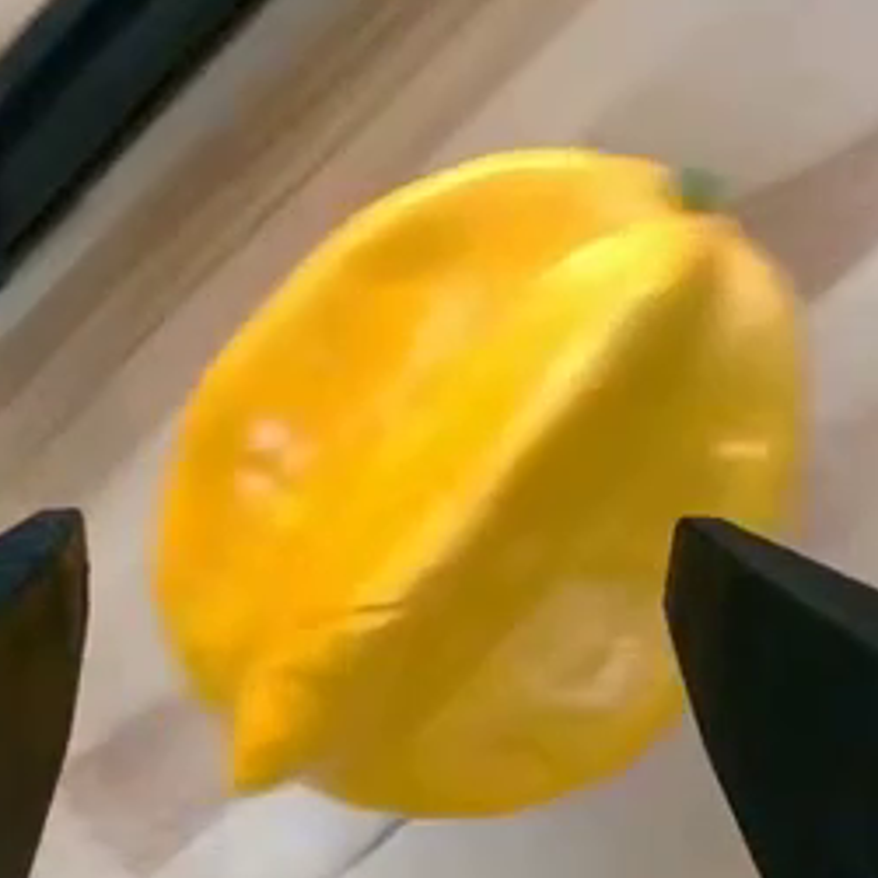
Query: Grasp planning: width of the yellow pepper in m?
Result: 0.083 m
